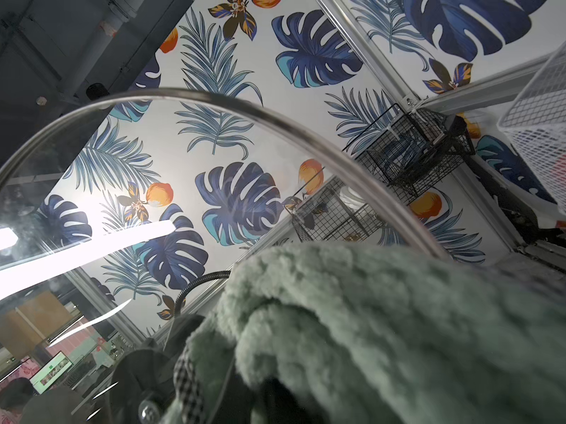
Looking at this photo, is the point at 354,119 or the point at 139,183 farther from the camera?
the point at 139,183

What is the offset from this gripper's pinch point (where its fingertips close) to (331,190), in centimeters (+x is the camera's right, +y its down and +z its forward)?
(13.0, -10.0, 52.9)

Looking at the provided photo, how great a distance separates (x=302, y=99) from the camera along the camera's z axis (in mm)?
612

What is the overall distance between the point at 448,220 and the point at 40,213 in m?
1.21

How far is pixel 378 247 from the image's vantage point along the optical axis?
0.276ft

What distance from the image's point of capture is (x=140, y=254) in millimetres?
714

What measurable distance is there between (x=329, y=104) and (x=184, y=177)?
435mm

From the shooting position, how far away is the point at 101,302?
28.55 inches

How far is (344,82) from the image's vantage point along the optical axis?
0.60 meters

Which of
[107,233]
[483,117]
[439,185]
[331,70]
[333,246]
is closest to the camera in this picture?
[333,246]

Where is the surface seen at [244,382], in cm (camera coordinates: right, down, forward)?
(-1.1, 4.4, 6.6)

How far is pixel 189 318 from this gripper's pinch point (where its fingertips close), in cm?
9.0

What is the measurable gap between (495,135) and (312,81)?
38.6cm

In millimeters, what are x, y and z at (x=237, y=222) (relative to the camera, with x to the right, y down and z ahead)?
(-137, 28, 689)

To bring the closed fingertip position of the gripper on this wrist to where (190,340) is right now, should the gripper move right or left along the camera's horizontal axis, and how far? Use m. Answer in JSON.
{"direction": "left", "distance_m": 0.029}

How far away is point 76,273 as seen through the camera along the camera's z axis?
2.316 feet

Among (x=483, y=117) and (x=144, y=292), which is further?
(x=144, y=292)

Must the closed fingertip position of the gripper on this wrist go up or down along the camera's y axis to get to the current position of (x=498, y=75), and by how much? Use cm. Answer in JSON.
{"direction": "up", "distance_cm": 22.8}

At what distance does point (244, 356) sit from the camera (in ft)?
0.23

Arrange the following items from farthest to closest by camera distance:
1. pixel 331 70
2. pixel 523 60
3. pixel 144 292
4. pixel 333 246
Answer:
pixel 144 292 → pixel 331 70 → pixel 523 60 → pixel 333 246

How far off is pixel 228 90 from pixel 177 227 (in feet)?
1.30

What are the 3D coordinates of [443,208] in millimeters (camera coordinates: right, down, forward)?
(416, -10, 665)

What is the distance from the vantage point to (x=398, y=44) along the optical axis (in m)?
0.49

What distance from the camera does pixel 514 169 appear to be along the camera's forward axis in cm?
52.7

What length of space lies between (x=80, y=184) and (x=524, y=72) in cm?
97.5

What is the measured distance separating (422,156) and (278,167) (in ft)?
1.08
